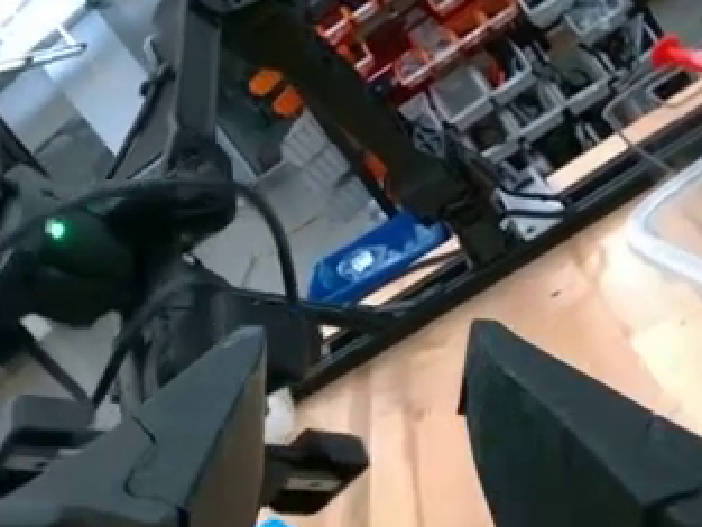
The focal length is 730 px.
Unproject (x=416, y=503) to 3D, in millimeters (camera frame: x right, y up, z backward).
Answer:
(47, -179, -555)

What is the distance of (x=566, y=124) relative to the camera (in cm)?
229.4

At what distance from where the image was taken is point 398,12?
227.9 cm

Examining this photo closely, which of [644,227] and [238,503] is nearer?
[238,503]

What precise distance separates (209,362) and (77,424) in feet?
0.734

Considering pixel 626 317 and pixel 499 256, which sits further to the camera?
pixel 499 256

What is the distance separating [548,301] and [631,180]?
160 mm

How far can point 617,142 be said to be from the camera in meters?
0.848

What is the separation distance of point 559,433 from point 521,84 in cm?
230.9

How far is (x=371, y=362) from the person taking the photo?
0.798 metres

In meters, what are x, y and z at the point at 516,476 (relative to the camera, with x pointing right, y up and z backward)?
(0.019, -0.025, -0.087)

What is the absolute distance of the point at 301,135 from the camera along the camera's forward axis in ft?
9.603

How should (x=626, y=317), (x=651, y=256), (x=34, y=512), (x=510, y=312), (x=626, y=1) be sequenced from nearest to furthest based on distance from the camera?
(x=34, y=512)
(x=651, y=256)
(x=626, y=317)
(x=510, y=312)
(x=626, y=1)

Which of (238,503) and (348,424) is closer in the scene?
(238,503)

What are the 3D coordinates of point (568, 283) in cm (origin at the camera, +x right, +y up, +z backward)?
(19.7, -1.8, -68.2)

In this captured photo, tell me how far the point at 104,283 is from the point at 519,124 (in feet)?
6.900

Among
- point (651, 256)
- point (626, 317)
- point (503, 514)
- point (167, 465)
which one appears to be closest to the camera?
point (167, 465)

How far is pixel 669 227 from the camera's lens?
1.234ft

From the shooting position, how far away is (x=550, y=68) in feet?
7.469

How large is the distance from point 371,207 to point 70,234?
2713 millimetres

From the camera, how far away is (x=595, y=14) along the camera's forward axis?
7.053ft

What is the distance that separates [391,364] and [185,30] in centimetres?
41.4

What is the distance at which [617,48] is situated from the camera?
221.8 cm
